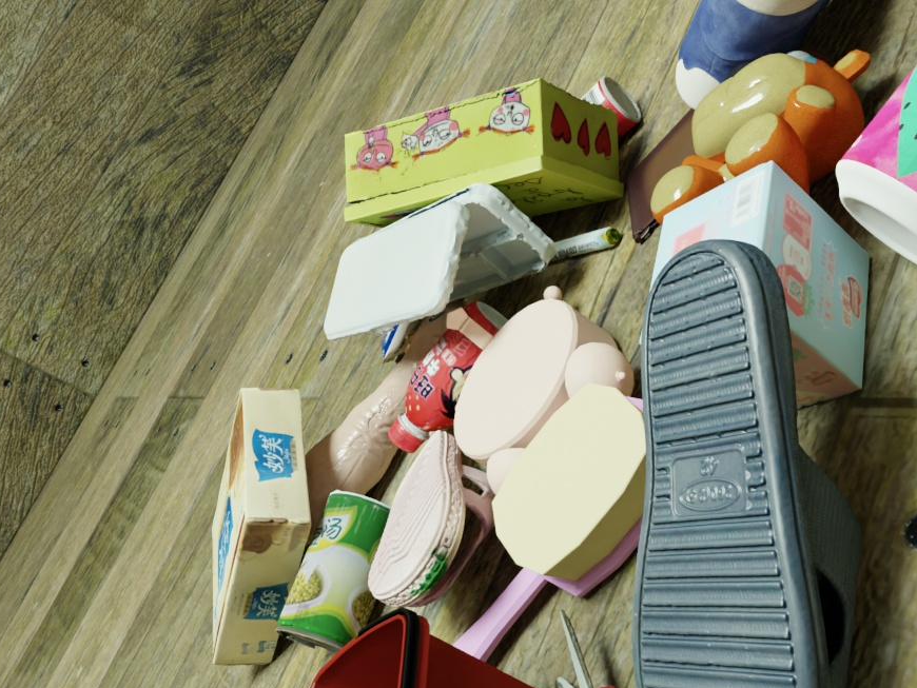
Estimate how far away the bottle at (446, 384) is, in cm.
81.0
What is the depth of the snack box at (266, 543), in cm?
85.9
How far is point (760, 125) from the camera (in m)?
0.54
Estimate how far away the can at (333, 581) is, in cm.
77.9
